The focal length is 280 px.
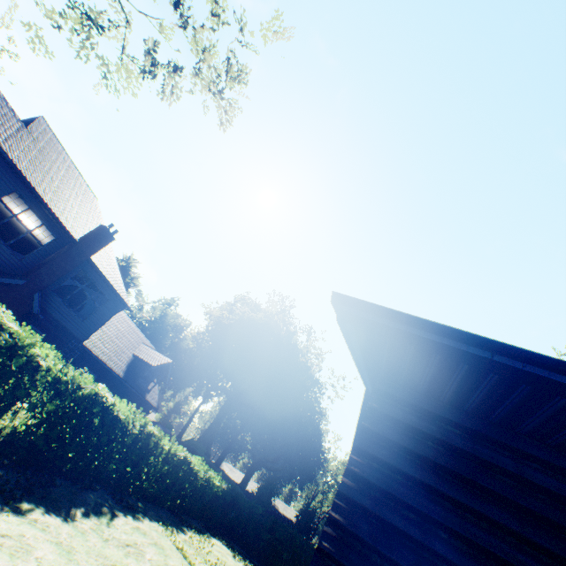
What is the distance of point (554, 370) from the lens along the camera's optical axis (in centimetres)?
217

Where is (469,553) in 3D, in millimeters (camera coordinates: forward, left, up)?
(2416, -1589, -2307)

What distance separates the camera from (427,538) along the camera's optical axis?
8.25 feet

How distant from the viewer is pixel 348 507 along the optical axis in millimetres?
2744

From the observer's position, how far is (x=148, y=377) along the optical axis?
2545cm

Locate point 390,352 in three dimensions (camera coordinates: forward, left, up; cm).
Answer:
(318, -121, -78)

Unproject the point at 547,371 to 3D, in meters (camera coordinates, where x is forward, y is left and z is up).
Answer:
(2.19, -2.05, -0.69)

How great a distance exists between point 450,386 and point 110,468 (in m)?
12.4

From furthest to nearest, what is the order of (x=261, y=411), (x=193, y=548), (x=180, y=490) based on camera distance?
(x=261, y=411), (x=180, y=490), (x=193, y=548)

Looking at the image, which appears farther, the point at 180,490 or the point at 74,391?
the point at 180,490

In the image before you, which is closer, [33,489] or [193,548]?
[33,489]

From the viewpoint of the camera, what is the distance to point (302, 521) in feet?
154

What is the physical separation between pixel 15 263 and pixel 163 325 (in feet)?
186

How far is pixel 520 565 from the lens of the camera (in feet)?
7.63

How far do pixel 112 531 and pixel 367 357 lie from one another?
8.86 metres

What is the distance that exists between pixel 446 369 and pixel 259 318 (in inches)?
1823

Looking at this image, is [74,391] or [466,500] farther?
[74,391]

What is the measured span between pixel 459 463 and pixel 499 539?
0.57 m

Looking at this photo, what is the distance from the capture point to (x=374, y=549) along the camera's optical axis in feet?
8.24

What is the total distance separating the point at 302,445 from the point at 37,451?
58253 mm

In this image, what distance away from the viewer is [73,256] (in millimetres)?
15734

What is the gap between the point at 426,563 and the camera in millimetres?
2406

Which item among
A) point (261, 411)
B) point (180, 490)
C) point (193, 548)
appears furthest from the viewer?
point (261, 411)
